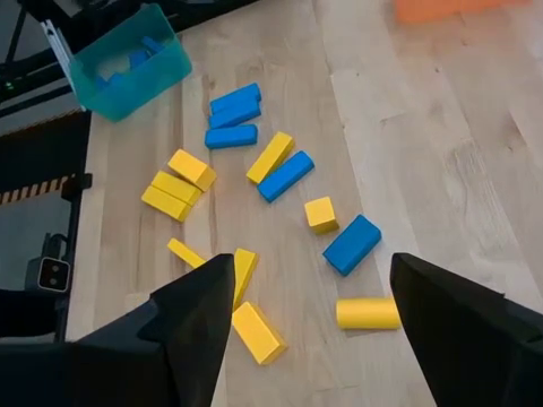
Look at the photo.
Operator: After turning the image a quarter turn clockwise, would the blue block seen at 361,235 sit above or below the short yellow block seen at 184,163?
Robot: below
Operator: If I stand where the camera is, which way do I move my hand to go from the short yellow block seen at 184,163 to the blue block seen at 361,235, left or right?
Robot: right
